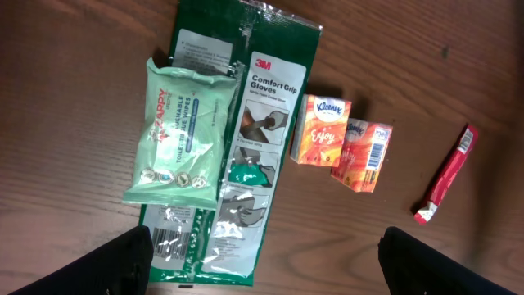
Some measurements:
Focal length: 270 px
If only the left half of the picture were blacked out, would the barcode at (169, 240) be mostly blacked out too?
yes
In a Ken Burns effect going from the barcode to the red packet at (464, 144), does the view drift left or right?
right
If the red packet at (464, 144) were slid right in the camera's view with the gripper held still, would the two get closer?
no
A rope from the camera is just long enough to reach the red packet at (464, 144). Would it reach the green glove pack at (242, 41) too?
yes
